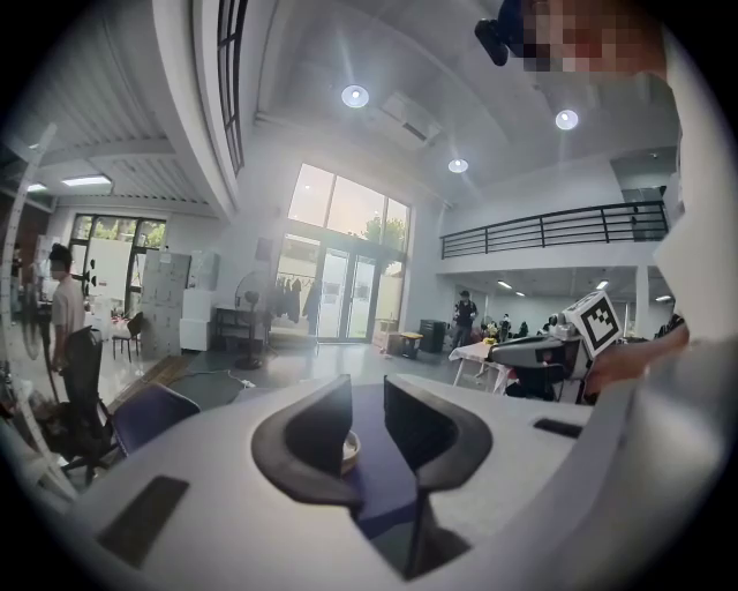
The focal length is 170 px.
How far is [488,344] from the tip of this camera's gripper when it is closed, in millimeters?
2666

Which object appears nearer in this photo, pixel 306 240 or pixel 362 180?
pixel 306 240

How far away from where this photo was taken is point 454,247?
5213 millimetres

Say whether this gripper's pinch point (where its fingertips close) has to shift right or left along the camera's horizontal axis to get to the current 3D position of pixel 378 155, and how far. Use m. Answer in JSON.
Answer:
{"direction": "right", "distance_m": 0.300}

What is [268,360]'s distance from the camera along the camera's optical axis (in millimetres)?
2587

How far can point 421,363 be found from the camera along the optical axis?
3.649m

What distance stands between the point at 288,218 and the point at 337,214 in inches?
47.69

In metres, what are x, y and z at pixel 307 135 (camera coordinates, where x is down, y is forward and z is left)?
(-3.707, 3.144, 1.404)

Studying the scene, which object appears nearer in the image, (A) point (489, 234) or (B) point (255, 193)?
(B) point (255, 193)

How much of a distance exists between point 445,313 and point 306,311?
4676 mm

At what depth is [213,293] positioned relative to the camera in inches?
96.25

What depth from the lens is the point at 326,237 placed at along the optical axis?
4.002 metres

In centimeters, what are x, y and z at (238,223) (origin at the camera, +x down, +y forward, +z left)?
(-133.1, 275.5, 246.6)

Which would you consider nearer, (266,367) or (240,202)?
(266,367)

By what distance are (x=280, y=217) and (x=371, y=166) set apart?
2973 millimetres

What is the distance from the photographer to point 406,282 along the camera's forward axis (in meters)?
5.101

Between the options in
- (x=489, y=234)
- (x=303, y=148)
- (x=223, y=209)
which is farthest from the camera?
(x=489, y=234)

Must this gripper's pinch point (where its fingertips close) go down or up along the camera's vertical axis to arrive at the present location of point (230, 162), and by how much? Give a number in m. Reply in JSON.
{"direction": "up", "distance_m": 1.844}

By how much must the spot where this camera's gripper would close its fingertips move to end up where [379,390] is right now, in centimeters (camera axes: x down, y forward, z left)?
(49.6, 78.7, -6.5)

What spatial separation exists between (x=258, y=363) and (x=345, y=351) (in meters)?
1.878

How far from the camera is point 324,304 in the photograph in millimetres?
4062

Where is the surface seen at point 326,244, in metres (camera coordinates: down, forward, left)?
(-1.163, 4.009, 0.956)

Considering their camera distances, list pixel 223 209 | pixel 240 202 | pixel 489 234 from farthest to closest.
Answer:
pixel 489 234 → pixel 240 202 → pixel 223 209

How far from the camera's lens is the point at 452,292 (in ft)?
19.762

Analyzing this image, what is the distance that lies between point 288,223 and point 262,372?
300.5 cm

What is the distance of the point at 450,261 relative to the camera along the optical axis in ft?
17.124

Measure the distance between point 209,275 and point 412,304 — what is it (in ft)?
16.018
